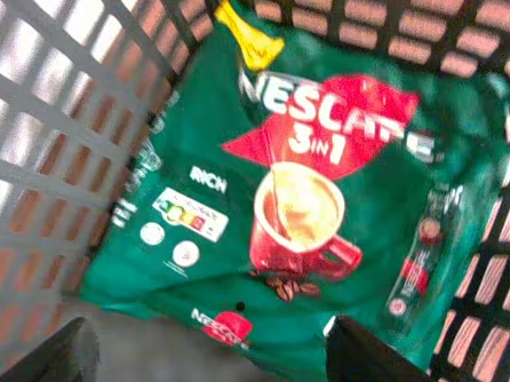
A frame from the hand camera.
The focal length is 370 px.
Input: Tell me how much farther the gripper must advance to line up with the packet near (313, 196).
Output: 0.118 m
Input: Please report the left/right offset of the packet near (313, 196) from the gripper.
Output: right by 0.051 m
